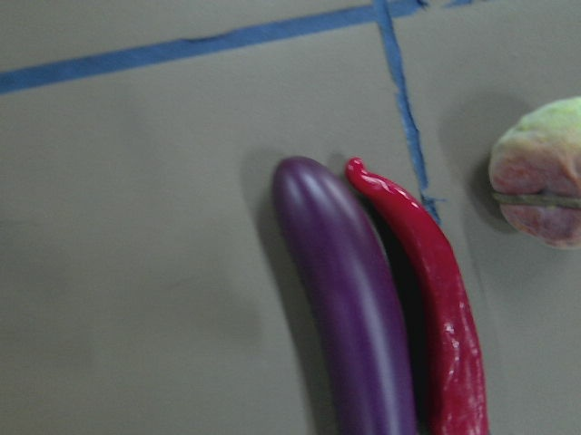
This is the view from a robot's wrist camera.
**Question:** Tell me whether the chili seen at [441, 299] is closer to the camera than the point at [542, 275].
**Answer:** yep

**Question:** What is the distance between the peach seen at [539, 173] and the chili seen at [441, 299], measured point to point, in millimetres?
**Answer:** That's roughly 79 mm.

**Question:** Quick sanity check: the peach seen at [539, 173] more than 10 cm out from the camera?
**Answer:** yep

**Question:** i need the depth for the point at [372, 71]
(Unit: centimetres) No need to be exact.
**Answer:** Around 24 cm.

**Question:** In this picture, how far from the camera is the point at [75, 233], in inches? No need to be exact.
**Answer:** The camera is 8 in from the point at [75, 233].

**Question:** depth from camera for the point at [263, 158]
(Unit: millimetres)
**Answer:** I'd estimate 223 mm.

